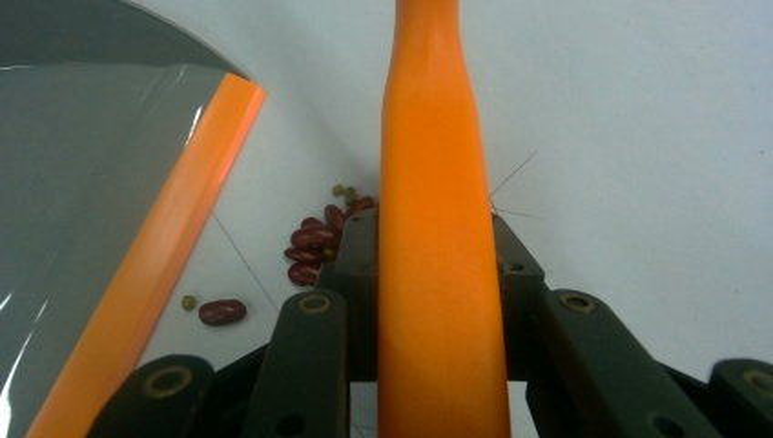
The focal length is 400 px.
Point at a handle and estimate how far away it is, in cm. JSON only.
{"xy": [438, 183], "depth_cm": 8.2}
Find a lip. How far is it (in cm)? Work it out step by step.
Pixel: (154, 247)
Edge pixels: (129, 254), (175, 279)
Size in the image = √((175 − 129)² + (279 − 254)²) = 52 px
Real size ≈ 1.7 cm
Distance = focal length × real size / size in the image = 400 × 1.7 / 52 = 13.1 cm
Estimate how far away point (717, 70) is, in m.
0.186
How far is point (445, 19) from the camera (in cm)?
9.8
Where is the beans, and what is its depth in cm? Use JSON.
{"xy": [318, 241], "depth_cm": 13.9}
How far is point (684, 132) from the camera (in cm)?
17.3
